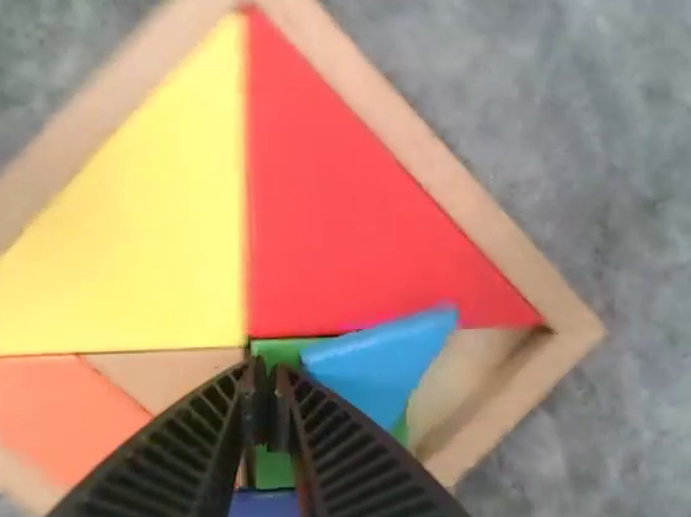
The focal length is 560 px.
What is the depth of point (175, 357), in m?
0.127
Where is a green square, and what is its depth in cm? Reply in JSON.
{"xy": [274, 354], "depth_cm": 12.9}
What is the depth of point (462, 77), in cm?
13.0
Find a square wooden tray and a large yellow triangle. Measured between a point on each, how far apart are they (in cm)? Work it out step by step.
Square wooden tray: pixel (567, 327), depth ≈ 13.6 cm
Large yellow triangle: pixel (137, 253), depth ≈ 12.3 cm
Gap across the image ≈ 10.2 cm
Depth gap = 13.6 - 12.3 = 1.3 cm
Straight-line distance = √(gap across the image² + depth gap²) = √(10.2² + 1.3²) = 10.3 cm
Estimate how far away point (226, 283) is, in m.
0.125
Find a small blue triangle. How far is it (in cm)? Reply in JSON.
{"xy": [379, 356], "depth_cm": 12.8}
